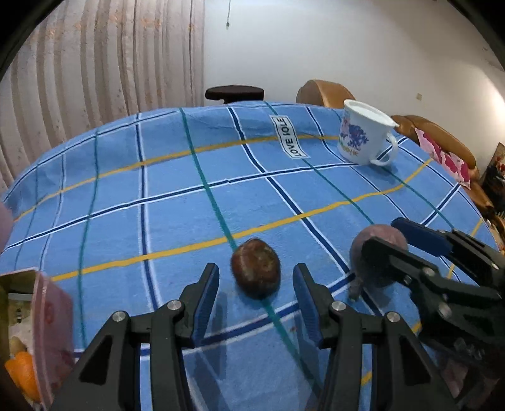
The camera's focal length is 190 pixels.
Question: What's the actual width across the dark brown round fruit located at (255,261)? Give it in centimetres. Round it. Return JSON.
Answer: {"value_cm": 3}

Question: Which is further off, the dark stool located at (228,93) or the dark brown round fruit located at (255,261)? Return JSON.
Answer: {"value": "dark stool"}

